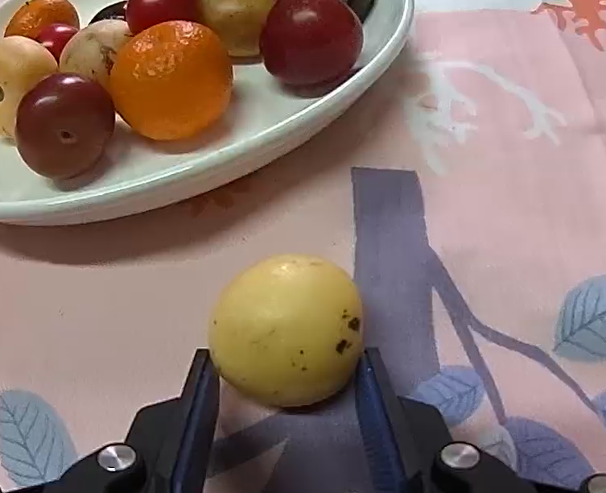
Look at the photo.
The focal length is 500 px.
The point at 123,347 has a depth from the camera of 14.1 cm.
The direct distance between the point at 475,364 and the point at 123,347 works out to 10.2 cm.
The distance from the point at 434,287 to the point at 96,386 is 10.3 cm.
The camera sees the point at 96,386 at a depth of 13.4 cm.
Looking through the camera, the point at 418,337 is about 13.1 cm away.
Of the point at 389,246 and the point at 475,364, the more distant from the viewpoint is the point at 389,246.
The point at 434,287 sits 13.9 cm from the camera.
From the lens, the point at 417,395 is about 12.3 cm away.
